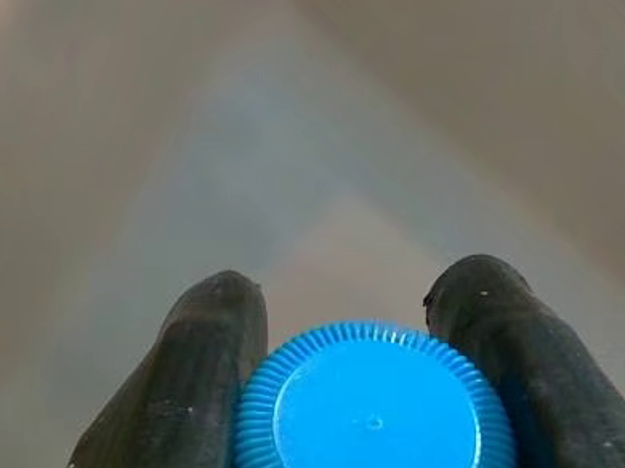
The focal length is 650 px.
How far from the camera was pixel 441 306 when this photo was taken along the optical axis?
9.3 cm

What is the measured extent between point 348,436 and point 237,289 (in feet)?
0.09

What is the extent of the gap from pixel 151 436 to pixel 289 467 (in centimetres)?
1.4

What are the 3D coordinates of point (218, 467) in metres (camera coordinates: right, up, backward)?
(-0.009, -0.022, -0.061)

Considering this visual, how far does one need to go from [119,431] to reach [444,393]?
3.4 cm

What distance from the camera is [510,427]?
0.07m

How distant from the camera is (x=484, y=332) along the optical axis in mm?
80

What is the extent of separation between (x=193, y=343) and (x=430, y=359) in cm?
2.7

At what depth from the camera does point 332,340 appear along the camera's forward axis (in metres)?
0.07

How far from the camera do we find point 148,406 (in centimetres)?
6.4

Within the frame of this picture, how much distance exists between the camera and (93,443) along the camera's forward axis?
62mm

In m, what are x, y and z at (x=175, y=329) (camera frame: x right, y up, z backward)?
(-0.016, -0.011, -0.076)

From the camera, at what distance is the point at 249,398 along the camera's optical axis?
0.227ft

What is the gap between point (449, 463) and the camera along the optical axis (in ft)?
0.21

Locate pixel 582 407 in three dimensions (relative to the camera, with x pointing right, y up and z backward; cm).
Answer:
(2.7, -1.7, -6.4)

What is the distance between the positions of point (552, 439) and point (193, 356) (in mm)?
38

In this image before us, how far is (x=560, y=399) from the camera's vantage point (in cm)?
6.5
